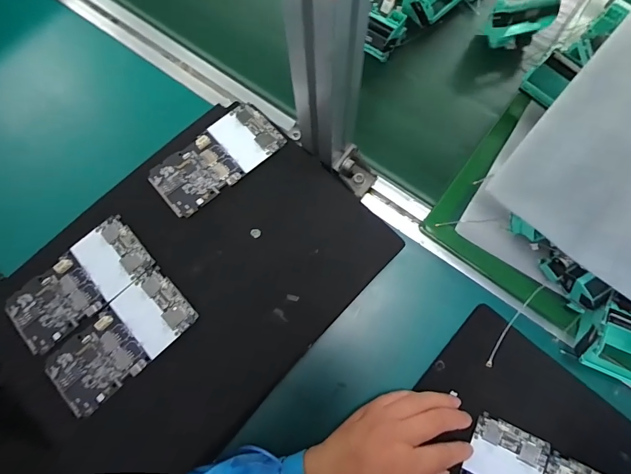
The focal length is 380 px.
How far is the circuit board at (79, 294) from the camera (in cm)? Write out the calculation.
Endpoints: (18, 332), (136, 237)
Actual span ≈ 14.1 cm
Apparent span = √((136 − 18)² + (332 − 237)²) = 151 px
Distance from the camera = focal length × actual span / apparent span = 380 × 14.1 / 151 = 35.5 cm
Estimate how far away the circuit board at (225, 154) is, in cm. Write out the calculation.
Endpoints: (163, 199), (268, 120)
Actual span ≈ 13.4 cm
Apparent span = √((268 − 163)² + (199 − 120)²) = 131 px
Distance from the camera = focal length × actual span / apparent span = 380 × 13.4 / 131 = 38.9 cm
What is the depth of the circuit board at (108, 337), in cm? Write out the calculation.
Endpoints: (60, 394), (179, 291)
Actual span ≈ 14.2 cm
Apparent span = √((179 − 60)² + (394 − 291)²) = 157 px
Distance from the camera = focal length × actual span / apparent span = 380 × 14.2 / 157 = 34.4 cm
